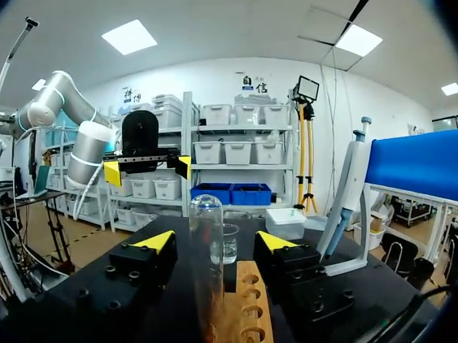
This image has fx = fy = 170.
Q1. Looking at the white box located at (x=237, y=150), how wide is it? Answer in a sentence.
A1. I'd put it at 0.8 feet.

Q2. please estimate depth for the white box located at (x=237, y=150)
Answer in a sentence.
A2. The camera is 5.6 feet from the white box located at (x=237, y=150).

